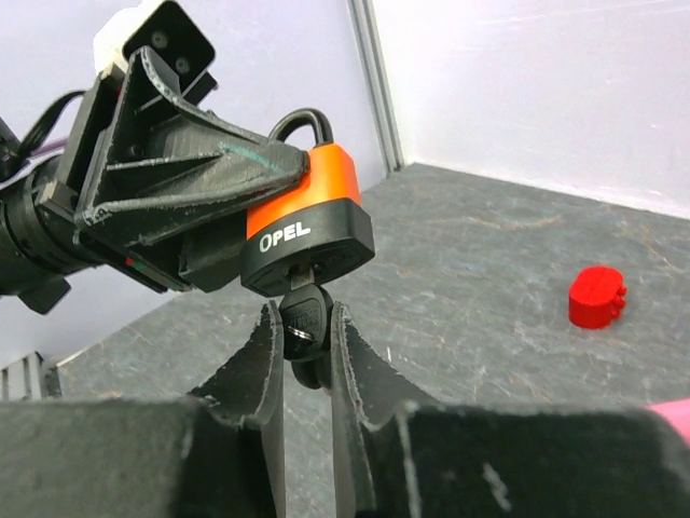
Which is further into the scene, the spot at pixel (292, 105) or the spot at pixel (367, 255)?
the spot at pixel (292, 105)
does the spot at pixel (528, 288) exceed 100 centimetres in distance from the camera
no
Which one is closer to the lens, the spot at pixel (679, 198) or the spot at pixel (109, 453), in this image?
the spot at pixel (109, 453)
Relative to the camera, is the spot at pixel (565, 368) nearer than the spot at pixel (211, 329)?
yes
